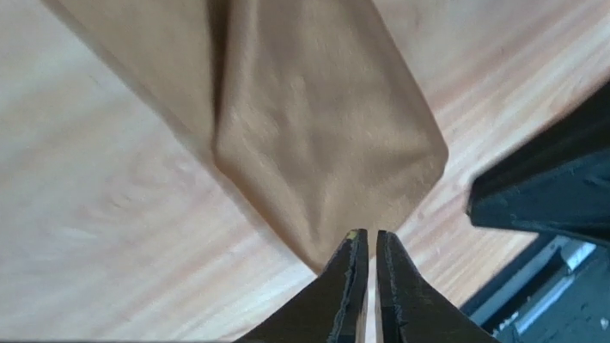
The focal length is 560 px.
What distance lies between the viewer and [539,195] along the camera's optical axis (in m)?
0.15

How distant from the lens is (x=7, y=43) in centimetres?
17.0

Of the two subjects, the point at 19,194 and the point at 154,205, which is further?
the point at 154,205

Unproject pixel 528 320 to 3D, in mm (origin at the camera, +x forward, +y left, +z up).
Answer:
(349, -147, -97)

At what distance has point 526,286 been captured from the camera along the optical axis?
350mm

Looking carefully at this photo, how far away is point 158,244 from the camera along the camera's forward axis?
21.2cm

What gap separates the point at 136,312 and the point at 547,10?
9.33 inches

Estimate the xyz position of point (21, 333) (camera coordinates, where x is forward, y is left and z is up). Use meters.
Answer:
(0.199, 0.094, -0.055)

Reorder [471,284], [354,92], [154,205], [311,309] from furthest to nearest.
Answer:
[471,284]
[354,92]
[154,205]
[311,309]

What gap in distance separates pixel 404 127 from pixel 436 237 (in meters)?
0.07

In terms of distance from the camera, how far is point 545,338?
36.4 cm

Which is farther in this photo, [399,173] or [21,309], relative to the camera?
[399,173]

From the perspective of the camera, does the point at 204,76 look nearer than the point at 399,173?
Yes

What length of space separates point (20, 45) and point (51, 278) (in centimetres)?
7.7

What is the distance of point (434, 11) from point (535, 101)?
3.58 inches

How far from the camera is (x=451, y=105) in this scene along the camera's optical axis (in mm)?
261

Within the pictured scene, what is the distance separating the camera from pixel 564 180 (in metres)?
0.15

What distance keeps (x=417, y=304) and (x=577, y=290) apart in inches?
12.88

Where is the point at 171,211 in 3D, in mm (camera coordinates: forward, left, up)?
(210, 48, -14)

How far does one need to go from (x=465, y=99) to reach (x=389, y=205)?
0.06 metres

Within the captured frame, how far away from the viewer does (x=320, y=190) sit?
23.3cm

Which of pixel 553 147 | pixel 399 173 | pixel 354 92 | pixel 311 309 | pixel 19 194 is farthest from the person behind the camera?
pixel 399 173

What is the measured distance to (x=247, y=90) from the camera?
206 mm
